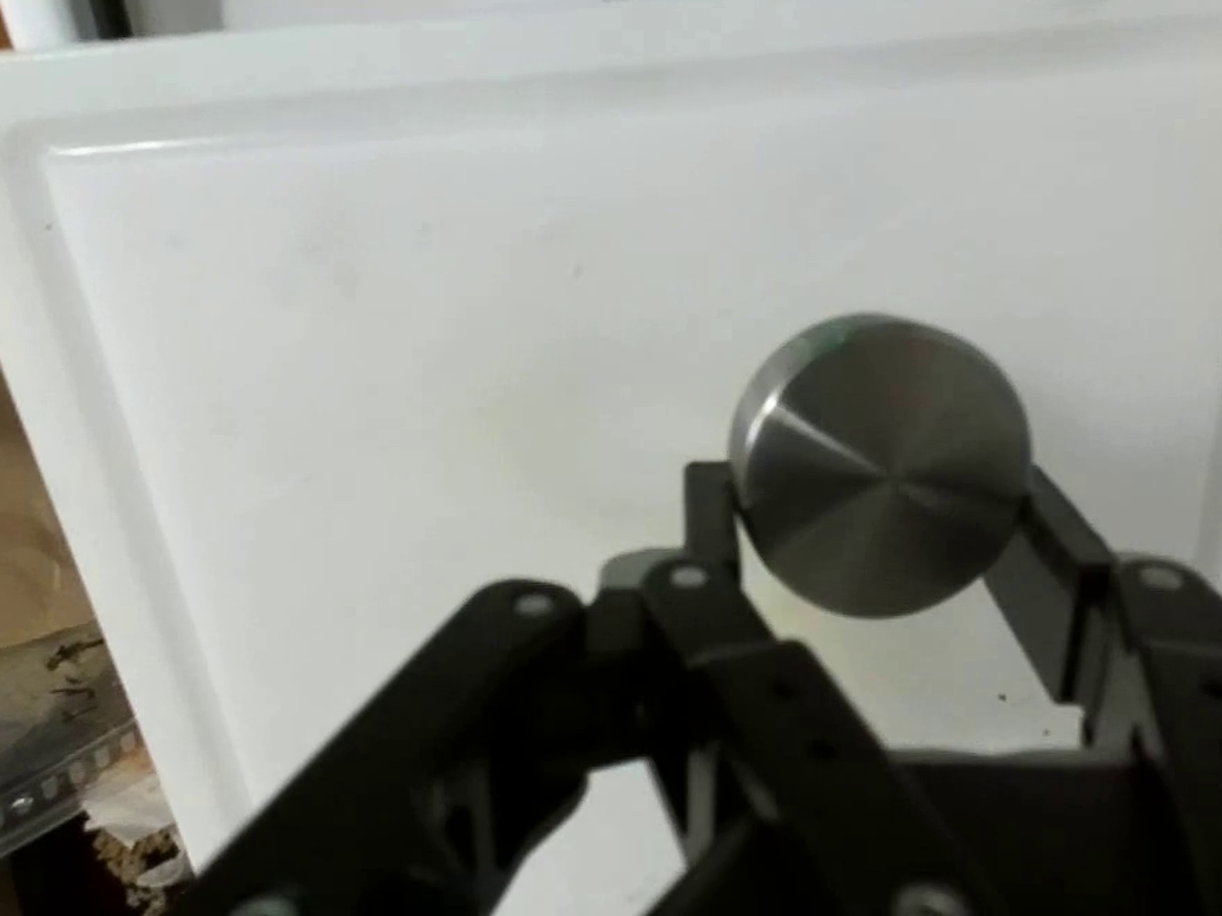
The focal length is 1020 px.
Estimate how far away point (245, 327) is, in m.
0.214
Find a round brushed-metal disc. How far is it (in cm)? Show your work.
Pixel: (878, 447)
Edge pixels: (736, 412), (1016, 521)
Size in pixels = √((1016 - 736)² + (521 - 412)²) = 300 px
Real size ≈ 4.6 cm
Depth = focal length · real size / size in pixels = 1020 · 4.6 / 300 = 15.6 cm
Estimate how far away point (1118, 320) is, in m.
0.224
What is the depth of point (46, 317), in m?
0.211
